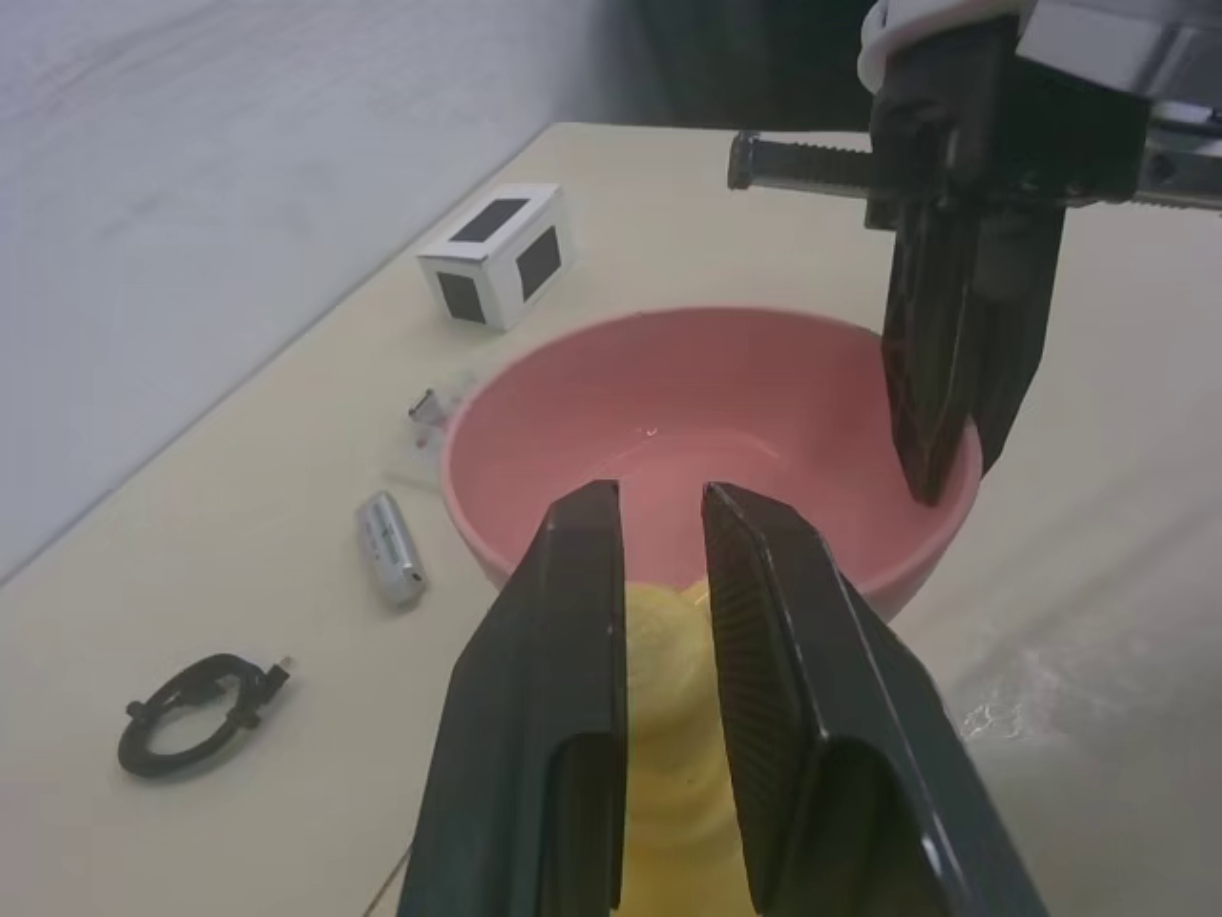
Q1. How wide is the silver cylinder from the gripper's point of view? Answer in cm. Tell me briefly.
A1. About 2.8 cm.

